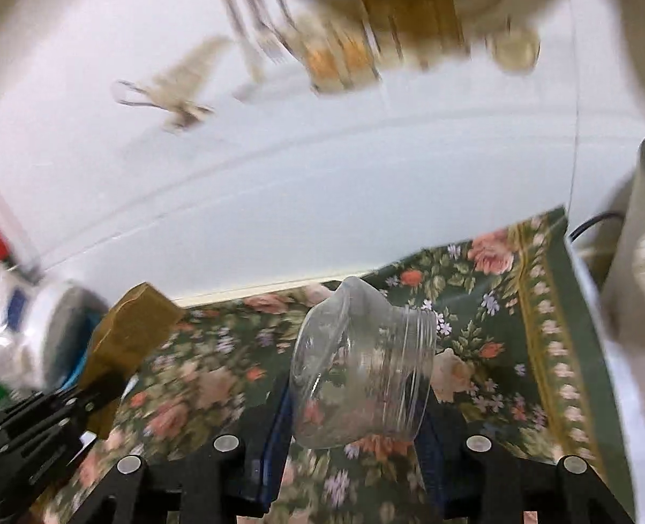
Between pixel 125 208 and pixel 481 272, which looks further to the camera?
pixel 125 208

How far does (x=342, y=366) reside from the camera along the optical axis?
10.4 centimetres

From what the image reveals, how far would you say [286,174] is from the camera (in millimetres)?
336

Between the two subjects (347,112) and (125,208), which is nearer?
(347,112)

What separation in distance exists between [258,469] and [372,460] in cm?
20.4

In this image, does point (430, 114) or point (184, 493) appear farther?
point (430, 114)

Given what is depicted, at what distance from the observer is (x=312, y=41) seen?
9.38 inches

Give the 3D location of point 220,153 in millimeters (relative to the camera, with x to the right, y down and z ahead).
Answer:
(-109, -117, 328)

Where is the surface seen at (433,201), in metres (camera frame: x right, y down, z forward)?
(0.114, -0.065, 0.325)

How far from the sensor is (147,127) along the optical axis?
0.313 meters

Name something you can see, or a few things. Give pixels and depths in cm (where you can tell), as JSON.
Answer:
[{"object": "cloth", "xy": [513, 288], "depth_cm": 26.1}, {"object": "paper bag", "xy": [126, 337]}]

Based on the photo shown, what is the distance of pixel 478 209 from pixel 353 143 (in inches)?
5.82

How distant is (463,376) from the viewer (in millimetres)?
256

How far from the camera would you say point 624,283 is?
0.499 ft

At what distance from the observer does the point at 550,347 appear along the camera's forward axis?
0.210m

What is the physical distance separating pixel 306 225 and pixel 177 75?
224 millimetres

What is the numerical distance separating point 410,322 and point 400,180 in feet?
0.788

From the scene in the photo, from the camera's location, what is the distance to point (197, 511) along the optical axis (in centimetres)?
4.9
